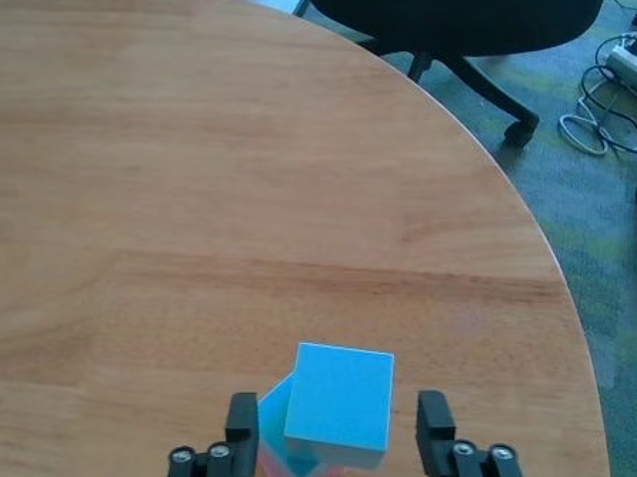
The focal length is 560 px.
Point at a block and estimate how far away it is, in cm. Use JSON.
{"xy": [336, 422], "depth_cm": 16.0}
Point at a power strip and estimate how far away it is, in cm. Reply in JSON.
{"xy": [634, 72], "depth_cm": 138.7}
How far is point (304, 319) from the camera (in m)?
0.279
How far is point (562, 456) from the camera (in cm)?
24.5
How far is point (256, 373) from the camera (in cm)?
26.4
